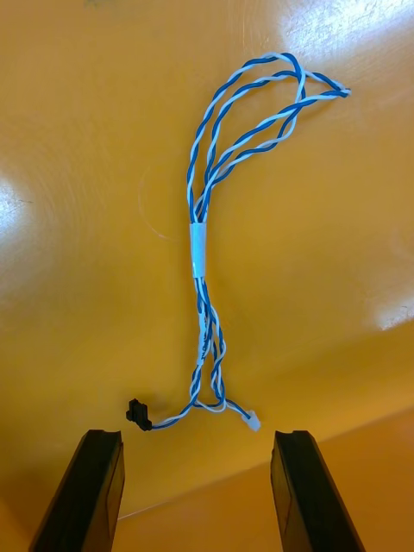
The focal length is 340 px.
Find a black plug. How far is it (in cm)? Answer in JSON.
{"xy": [138, 412], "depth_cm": 15.2}
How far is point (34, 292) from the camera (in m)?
0.135
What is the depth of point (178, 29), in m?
0.108
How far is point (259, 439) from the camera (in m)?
0.162
